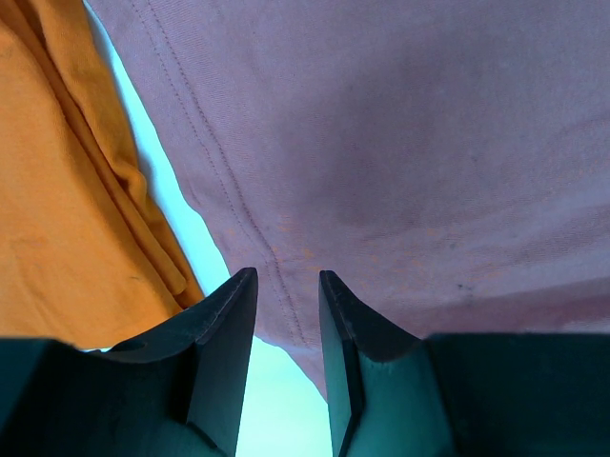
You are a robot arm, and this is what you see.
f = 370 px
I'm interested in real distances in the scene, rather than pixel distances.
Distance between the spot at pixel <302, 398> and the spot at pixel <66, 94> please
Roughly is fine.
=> 215 mm
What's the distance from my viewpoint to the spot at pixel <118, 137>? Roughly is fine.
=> 166 mm
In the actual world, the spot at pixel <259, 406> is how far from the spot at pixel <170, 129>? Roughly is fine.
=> 196 mm
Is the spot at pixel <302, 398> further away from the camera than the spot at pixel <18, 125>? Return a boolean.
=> true
